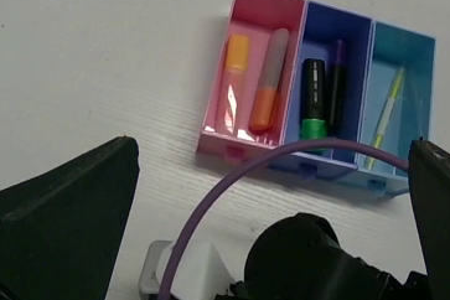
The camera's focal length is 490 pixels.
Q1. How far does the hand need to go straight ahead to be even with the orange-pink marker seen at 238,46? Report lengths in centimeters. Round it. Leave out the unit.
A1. 29

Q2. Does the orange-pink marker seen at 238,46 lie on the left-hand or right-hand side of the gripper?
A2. left

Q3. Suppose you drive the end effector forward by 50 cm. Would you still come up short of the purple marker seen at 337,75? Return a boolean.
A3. false

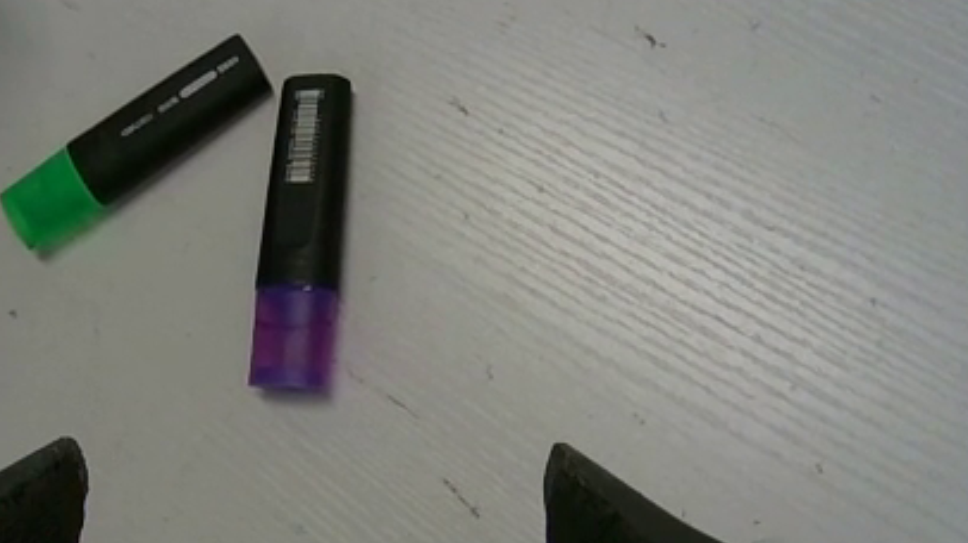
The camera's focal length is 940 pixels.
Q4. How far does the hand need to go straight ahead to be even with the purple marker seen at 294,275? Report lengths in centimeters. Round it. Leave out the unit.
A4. 13

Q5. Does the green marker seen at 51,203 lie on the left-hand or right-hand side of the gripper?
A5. left

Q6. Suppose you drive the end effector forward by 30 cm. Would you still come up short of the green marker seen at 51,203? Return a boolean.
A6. false

